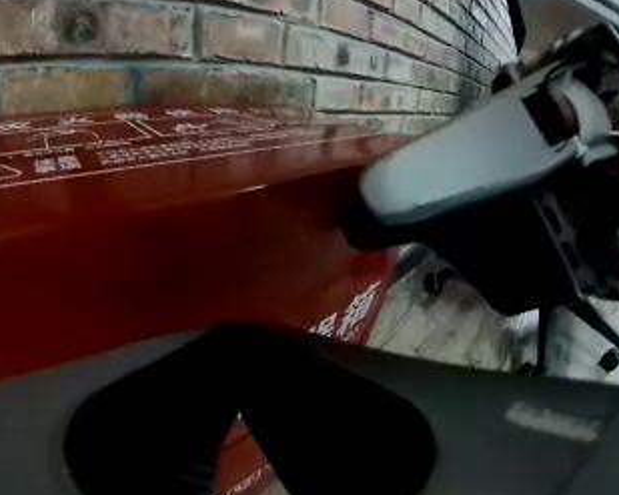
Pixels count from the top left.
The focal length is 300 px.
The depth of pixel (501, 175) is 3.9 inches.
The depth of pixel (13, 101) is 5.5 inches.
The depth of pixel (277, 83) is 13.0 inches.
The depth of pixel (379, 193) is 4.5 inches.
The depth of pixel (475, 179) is 4.0 inches.
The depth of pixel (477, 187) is 4.0 inches.
